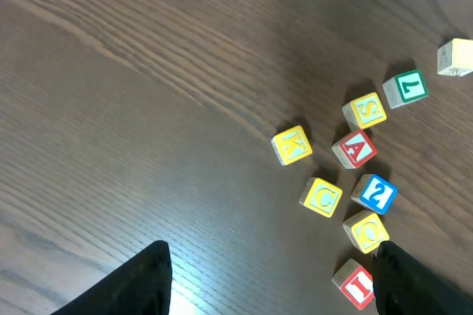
direction to move the yellowish block seen at (458, 62) to reach the yellowish cube seen at (322, 194), left or right: left
Vertical direction of the yellowish block seen at (458, 62) from the yellow-faced block seen at (291, 145) in the frame: up
For the yellow-faced block seen at (291, 145) to end up where the yellowish cube seen at (322, 194) is, the camera-frame move is 29 millimetres right, 47 millimetres down and 3 millimetres back.
